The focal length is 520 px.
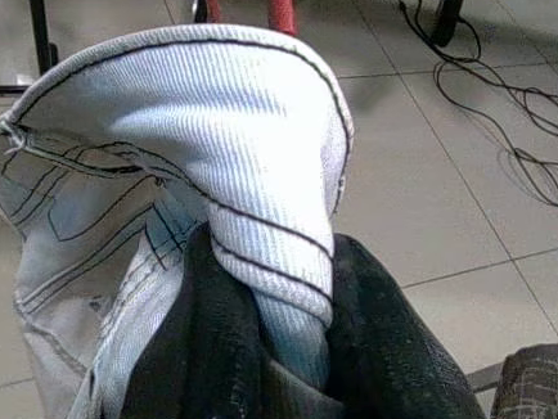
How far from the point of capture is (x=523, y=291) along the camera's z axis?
3.456 feet

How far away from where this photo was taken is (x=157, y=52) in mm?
72

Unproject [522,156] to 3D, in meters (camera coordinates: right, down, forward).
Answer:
(0.560, -0.124, 1.244)

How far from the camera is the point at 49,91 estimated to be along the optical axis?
0.089 meters

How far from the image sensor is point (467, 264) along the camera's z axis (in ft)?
3.458

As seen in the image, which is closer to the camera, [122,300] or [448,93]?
[122,300]

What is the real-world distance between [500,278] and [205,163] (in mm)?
1090

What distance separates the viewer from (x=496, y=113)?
1297 mm

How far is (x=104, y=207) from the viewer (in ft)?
0.412

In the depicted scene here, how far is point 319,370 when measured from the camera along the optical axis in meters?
0.066

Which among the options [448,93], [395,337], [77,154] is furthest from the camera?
[448,93]

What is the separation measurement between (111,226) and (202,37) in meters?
0.075

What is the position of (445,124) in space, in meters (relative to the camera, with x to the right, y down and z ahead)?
(0.385, -0.200, 1.238)

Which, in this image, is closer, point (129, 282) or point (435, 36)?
point (129, 282)

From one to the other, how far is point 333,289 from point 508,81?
1.460 m

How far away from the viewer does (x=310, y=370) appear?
0.214 ft

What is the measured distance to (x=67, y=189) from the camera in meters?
0.125

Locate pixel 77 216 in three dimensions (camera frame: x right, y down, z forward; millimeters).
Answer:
(-52, 2, 131)

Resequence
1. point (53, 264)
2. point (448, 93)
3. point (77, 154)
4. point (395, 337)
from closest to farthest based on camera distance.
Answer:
1. point (395, 337)
2. point (77, 154)
3. point (53, 264)
4. point (448, 93)

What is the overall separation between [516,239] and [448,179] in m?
0.183

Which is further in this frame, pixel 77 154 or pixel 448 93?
pixel 448 93

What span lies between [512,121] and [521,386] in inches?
35.99

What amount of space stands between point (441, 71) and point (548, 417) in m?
0.997
